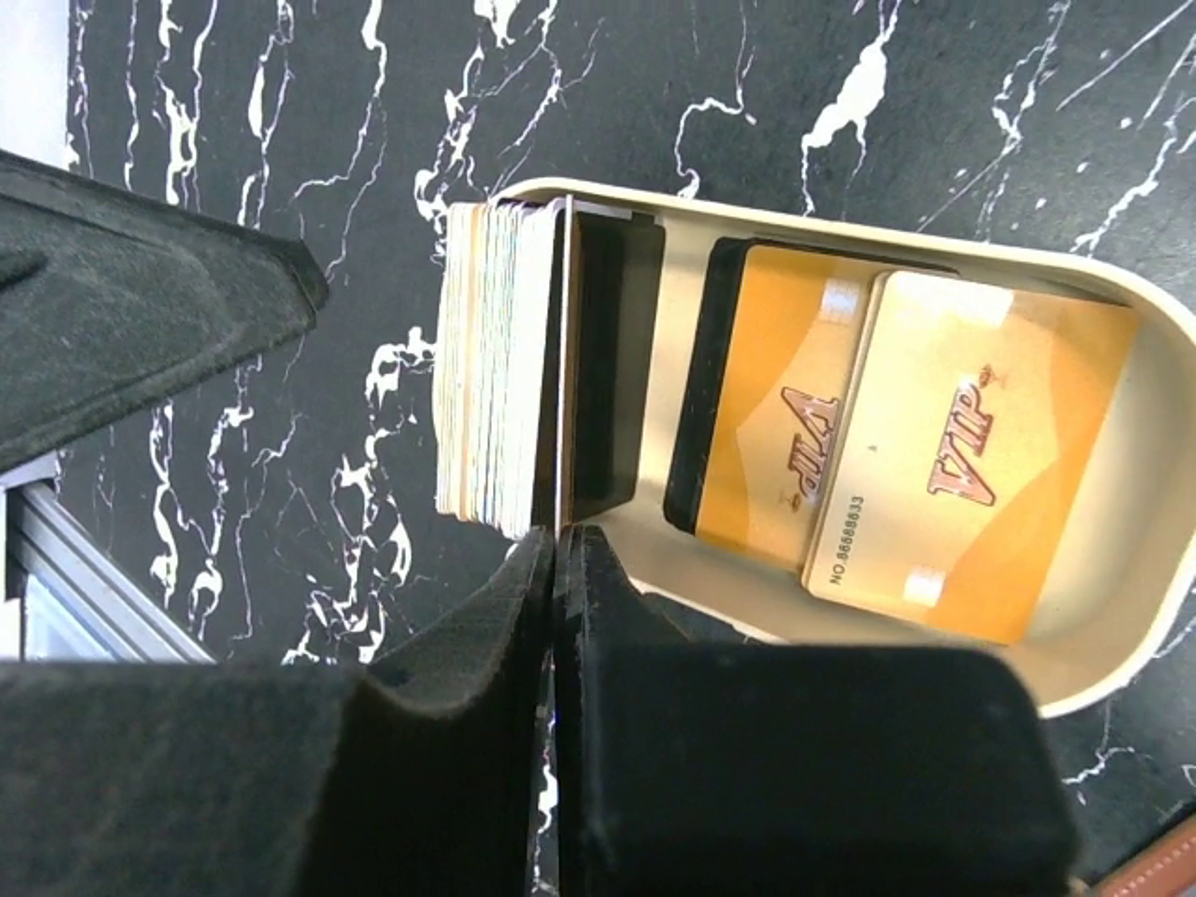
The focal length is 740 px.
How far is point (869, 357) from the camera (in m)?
0.177
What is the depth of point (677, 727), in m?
0.032
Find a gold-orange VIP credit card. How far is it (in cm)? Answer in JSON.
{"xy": [982, 391], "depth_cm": 17.1}
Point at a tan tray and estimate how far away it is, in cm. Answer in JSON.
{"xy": [1131, 574], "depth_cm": 16.0}
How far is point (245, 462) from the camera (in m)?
0.354
